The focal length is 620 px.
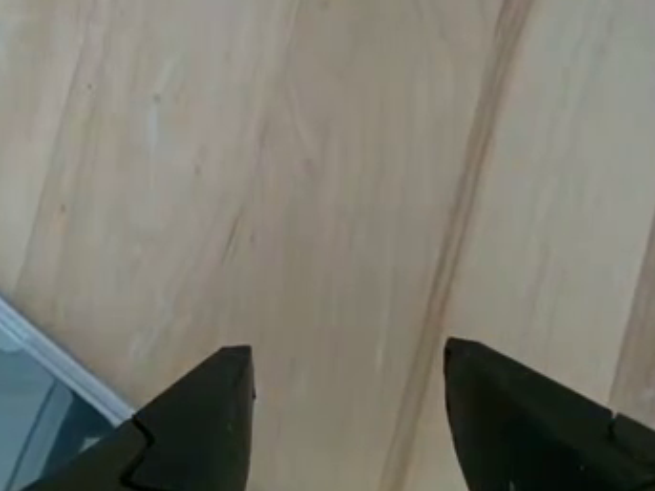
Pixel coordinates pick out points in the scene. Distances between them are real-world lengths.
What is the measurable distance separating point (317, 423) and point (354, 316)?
0.03 meters

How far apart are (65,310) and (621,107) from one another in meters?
0.13

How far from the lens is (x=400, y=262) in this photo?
141 millimetres

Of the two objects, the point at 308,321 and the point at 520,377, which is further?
the point at 308,321

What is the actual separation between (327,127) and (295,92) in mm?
11

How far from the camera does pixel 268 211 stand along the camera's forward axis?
0.458 ft

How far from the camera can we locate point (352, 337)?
141 mm

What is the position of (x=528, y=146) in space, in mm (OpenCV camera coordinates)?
(45, -22, 143)

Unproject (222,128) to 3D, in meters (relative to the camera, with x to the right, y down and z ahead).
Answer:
(-0.024, -0.026, 0.139)

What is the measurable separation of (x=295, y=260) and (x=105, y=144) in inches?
1.98

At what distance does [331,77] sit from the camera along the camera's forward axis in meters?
0.14

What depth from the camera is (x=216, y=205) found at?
139 millimetres

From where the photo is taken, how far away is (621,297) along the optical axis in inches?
5.69

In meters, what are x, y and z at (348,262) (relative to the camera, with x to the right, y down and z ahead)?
(0.004, 0.004, 0.141)

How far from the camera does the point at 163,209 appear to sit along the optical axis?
0.14 meters

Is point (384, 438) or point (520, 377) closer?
point (520, 377)

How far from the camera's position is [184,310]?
0.453ft

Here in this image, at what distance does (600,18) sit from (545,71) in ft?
0.06

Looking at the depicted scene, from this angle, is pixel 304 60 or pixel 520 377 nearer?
pixel 520 377

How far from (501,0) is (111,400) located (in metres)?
0.13

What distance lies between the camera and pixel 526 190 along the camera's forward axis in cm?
14.3
